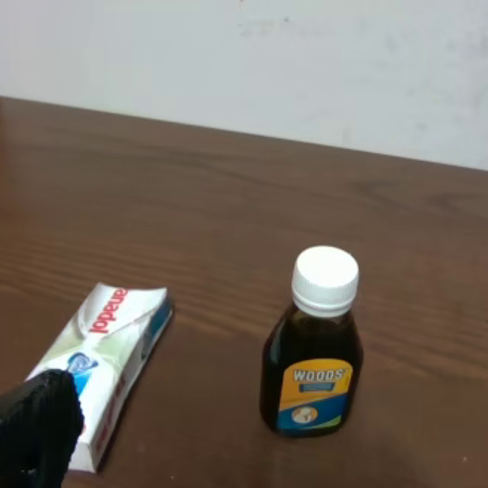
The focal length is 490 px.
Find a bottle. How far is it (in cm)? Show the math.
Position in the image: (313, 354)
Edge pixels: (267, 339), (361, 344)
Size in the image = sqrt((361 - 267)**2 + (344 - 339)**2) = 94 px
True size ~ 4.7 cm
Depth = focal length * true size / size in the image = 490 * 4.7 / 94 = 24.5 cm
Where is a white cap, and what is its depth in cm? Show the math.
Position in the image: (326, 265)
Edge pixels: (319, 315), (330, 247)
Size in the image = sqrt((330 - 319)**2 + (315 - 247)**2) = 69 px
True size ~ 3.2 cm
Depth = focal length * true size / size in the image = 490 * 3.2 / 69 = 22.7 cm
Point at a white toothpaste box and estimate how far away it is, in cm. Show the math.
Position in the image: (104, 344)
Edge pixels: (52, 346), (132, 385)
Size in the image = sqrt((132 - 52)**2 + (385 - 346)**2) = 89 px
True size ~ 5.0 cm
Depth = focal length * true size / size in the image = 490 * 5.0 / 89 = 27.5 cm
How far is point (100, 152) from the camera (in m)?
0.548
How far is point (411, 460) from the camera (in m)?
0.262
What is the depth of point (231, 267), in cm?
39.1
